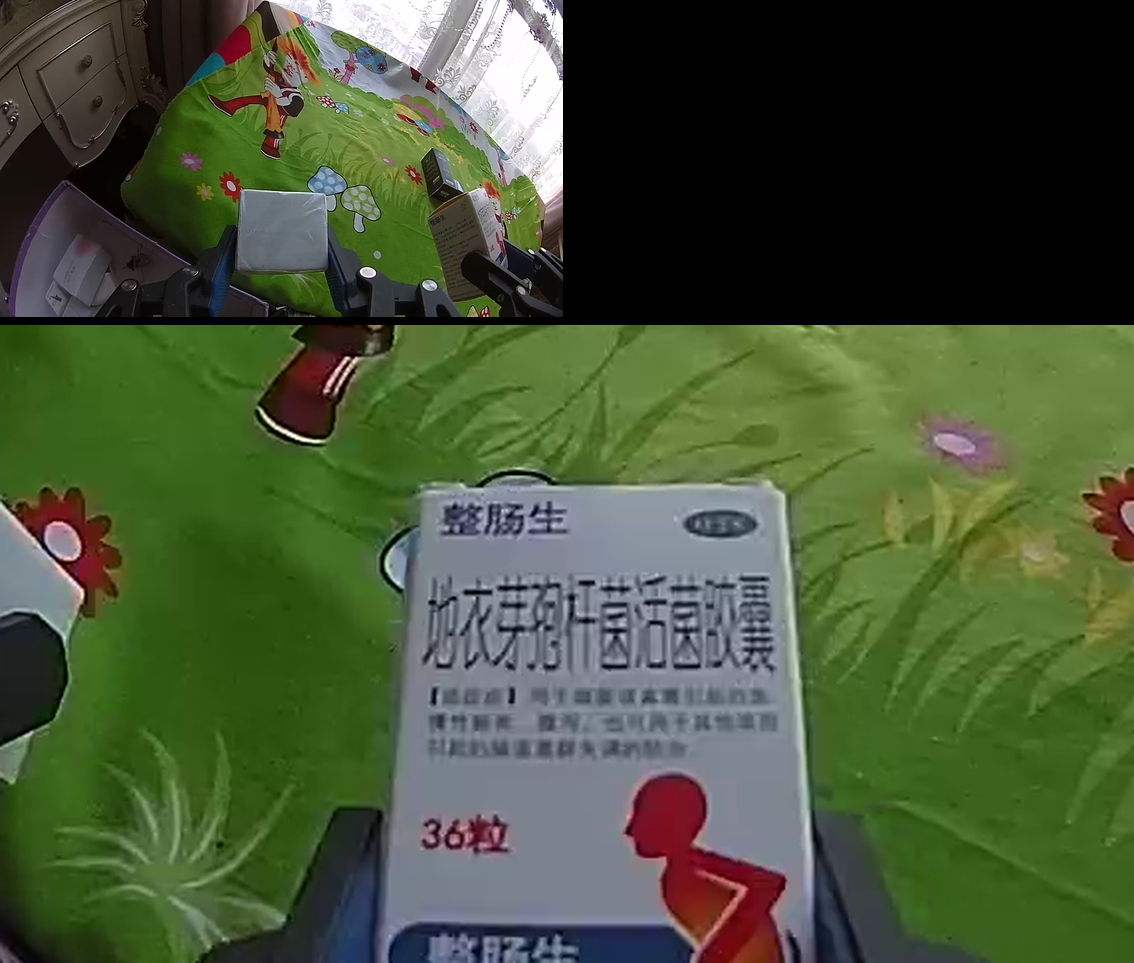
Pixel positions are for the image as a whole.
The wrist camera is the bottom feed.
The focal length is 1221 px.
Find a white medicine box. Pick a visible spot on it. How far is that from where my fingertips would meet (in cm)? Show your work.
Where the fingertips would meet: at (610, 851), depth ~ 12.9 cm
White medicine box: at (597, 795), depth ~ 11.0 cm
Forward = object depth - fingertip depth = 11.0 - 12.9 = -1.9 cm
Right of the fingertips ~ -0.1 cm
Down from the fingertips ~ -1.1 cm
Straight-line distance = sqrt(forward**2 + right**2 + down**2) = sqrt((-1.9)**2 + (-0.1)**2 + (-1.1)**2) = 2.2 cm
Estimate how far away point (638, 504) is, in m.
0.13
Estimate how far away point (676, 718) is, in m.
0.11
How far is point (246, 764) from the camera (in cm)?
27.2
